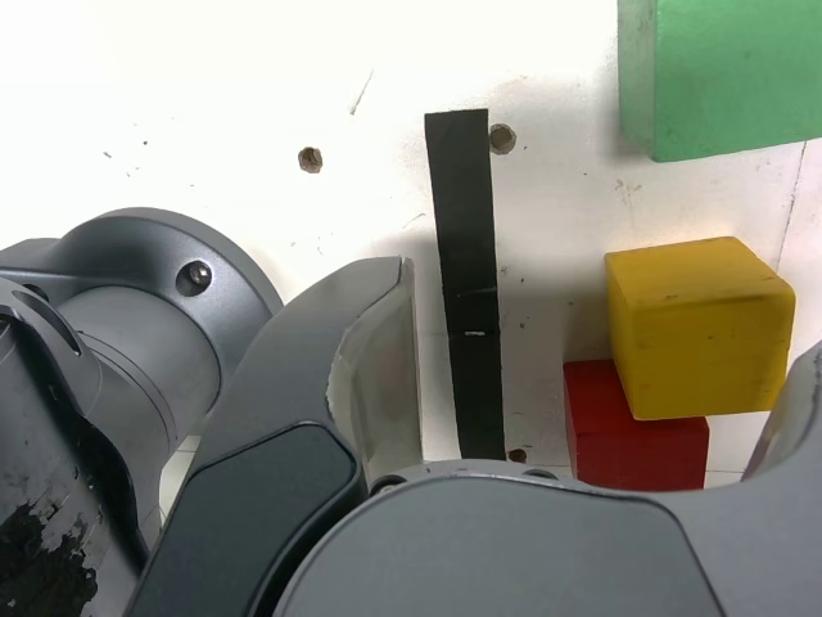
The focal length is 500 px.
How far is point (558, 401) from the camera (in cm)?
20.3
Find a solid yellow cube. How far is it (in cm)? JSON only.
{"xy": [700, 311], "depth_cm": 13.4}
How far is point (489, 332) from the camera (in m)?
0.19
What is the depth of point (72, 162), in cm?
18.5
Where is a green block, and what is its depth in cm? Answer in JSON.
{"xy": [721, 76], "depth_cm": 10.7}
